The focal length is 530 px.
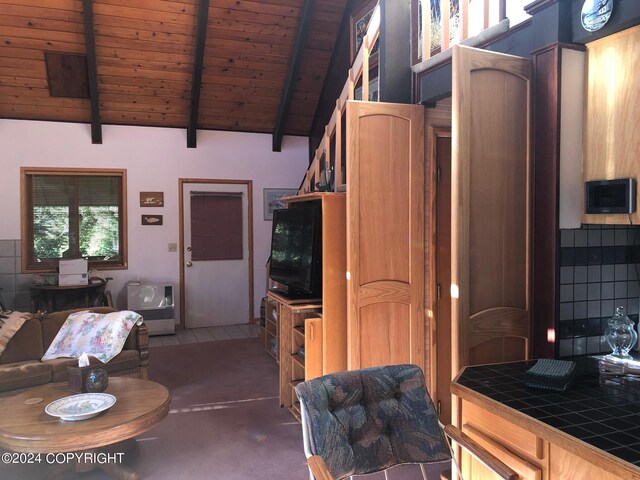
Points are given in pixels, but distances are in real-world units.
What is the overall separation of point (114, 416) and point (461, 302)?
1796mm

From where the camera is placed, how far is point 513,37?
246cm

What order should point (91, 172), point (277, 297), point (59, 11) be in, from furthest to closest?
point (91, 172) → point (59, 11) → point (277, 297)

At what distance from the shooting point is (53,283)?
19.9ft

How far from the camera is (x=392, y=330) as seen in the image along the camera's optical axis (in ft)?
10.4

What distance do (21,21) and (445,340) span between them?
17.4 ft

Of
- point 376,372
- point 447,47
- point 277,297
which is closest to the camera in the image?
point 376,372

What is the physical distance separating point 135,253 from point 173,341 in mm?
1315

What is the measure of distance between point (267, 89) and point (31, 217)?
3.35 metres

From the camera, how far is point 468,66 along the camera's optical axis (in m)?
2.18

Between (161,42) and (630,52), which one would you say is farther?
(161,42)

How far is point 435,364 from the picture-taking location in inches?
133

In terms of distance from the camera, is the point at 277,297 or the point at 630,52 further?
the point at 277,297

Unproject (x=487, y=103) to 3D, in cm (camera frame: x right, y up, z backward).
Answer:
(71, 58, -224)

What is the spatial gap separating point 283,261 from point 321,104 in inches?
146

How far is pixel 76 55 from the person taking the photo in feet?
19.6

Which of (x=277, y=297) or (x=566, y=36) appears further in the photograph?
(x=277, y=297)

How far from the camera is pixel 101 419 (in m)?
2.61

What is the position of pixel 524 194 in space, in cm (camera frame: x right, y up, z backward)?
(90, 20, -233)

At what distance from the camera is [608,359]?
6.63 feet

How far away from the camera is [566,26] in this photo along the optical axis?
7.03ft

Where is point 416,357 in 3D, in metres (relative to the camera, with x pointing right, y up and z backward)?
(0.59, -0.72, -3.22)

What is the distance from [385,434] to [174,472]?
5.54ft
